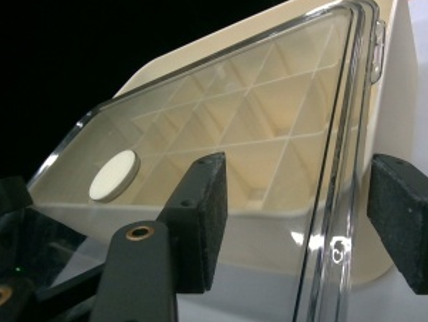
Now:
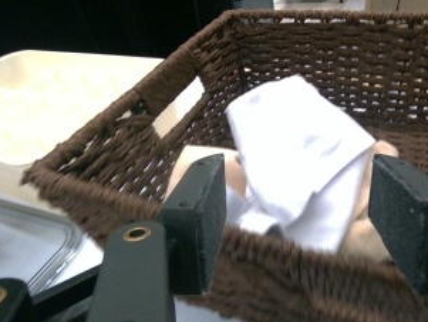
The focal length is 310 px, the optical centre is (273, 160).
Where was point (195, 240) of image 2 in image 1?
on the gripper
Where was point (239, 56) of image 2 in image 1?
out of view
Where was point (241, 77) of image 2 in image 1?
out of view
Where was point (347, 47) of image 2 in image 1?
out of view
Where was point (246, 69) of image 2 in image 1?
out of view
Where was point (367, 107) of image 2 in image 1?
out of view
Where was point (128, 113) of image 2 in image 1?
out of view
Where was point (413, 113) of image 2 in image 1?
out of view
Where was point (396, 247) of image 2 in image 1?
on the gripper
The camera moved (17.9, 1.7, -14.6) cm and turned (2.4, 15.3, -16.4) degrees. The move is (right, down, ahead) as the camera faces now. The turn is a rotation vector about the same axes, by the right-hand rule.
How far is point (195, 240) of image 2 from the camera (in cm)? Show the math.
In image 1: it moves with the camera, so can't triangulate
Estimated depth ≈ 7.2 cm
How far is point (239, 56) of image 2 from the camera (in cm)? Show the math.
In image 1: out of view, so can't triangulate
Estimated depth ≈ 35.8 cm
